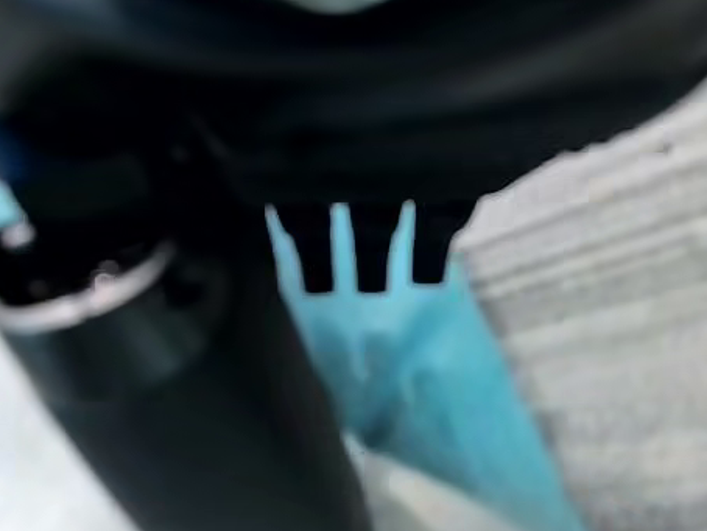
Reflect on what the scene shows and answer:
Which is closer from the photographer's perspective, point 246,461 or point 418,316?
point 246,461

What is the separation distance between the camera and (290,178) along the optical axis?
64 mm

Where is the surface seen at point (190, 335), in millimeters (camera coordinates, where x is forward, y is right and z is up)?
(67, -23, -10)

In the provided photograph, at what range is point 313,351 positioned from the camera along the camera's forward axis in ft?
0.679

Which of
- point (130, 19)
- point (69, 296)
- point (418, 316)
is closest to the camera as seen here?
point (130, 19)

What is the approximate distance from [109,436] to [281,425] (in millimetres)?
26

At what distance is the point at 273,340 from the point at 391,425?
0.143 meters

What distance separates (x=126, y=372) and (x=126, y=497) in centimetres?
2.6

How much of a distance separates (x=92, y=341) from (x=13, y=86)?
3.1cm

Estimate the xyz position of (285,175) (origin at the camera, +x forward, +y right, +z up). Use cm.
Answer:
(6.3, -0.9, 1.2)

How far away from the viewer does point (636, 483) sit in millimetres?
208

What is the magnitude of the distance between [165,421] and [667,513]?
0.224m

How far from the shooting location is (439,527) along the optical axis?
18.0 centimetres

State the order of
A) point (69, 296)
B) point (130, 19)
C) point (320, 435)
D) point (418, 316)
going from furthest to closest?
1. point (418, 316)
2. point (320, 435)
3. point (69, 296)
4. point (130, 19)

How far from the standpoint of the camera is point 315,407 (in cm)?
8.6

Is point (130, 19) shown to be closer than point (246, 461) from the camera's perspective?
Yes

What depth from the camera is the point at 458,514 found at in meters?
0.185

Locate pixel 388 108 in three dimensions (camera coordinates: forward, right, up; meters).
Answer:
(0.054, 0.004, 0.018)

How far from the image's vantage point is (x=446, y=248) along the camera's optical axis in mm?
116

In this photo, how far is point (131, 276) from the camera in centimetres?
6.5

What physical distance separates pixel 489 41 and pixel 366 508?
0.339 feet

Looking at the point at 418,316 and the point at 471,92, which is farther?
the point at 418,316

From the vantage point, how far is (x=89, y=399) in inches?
2.51
